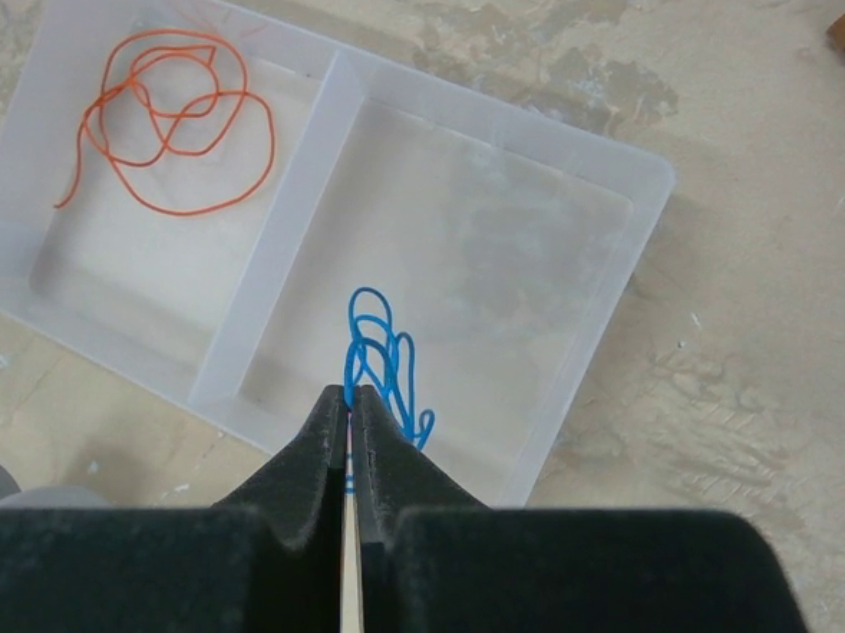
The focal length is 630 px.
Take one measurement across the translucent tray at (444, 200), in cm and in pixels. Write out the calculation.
Actual span ≈ 17.5 cm
Edges: (234, 434), (370, 54)
Apparent span = √((370 − 234)² + (434 − 54)²) = 404 px
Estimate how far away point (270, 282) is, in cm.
30.3
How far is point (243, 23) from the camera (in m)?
0.284
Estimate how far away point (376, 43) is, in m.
0.316
